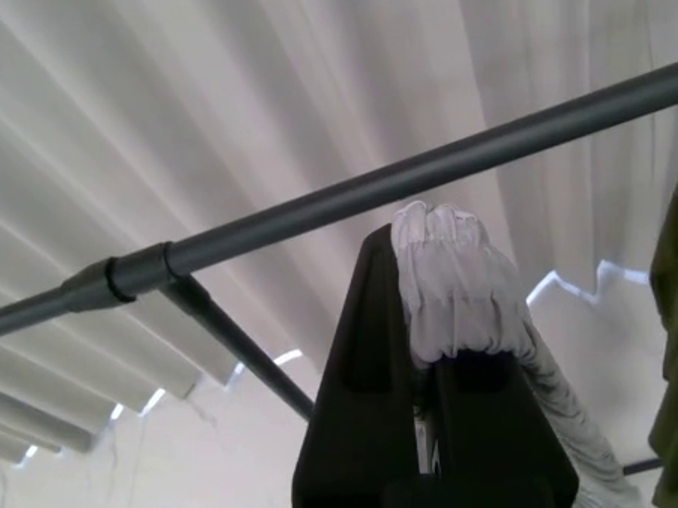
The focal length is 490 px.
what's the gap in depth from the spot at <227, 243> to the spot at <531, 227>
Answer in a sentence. Measured from the camera, the spot at <531, 227> sits behind the spot at <227, 243> by 0.950 m.
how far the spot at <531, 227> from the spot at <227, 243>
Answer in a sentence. The Euclidean distance from the spot at <531, 227> to the spot at <227, 243> measures 1.115 m.
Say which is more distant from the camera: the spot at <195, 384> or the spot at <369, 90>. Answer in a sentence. Given the spot at <195, 384> and the spot at <369, 90>, the farther one from the lens is the spot at <195, 384>.
